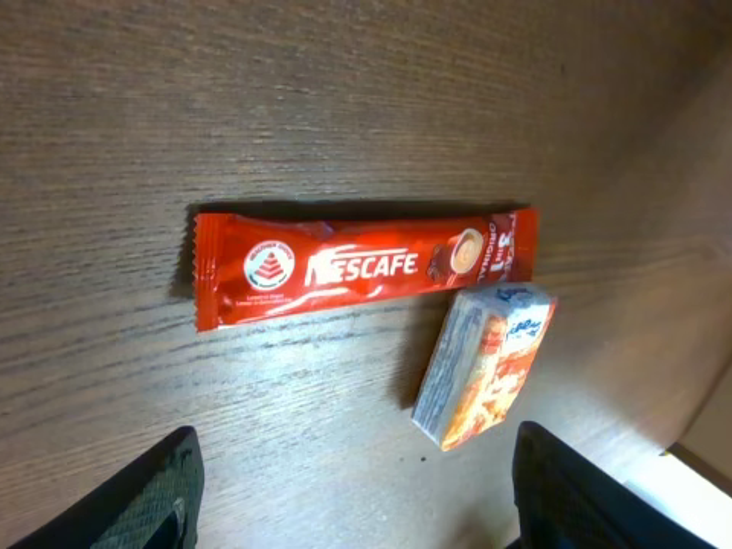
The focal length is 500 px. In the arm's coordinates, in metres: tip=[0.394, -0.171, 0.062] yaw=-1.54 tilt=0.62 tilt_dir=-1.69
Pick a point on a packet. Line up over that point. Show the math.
Packet: at (276, 269)
Going straight down, the gripper lands at: (227, 297)
Gap right in the picture ~ 0.016 m
Gap up in the picture ~ 0.005 m
Picture right, in the arm's axes = (cos(yaw), sin(yaw)) = (cos(-1.54), sin(-1.54)) = (0.031, -1.000)
Picture up, in the arm's axes = (-sin(yaw), cos(yaw)) = (1.000, 0.031)
Move = gap right * picture right + gap up * picture up = 0.016 * (0.031, -1.000) + 0.005 * (1.000, 0.031) = (0.005, -0.016) m
Target = tip + move = (0.394, -0.171) + (0.005, -0.016) = (0.399, -0.187) m
Length of the move = sqrt(0.005**2 + (-0.016)**2) = 0.017 m
Lined up before moving (within 0.02 m)? 0.017 < 0.02, so yes
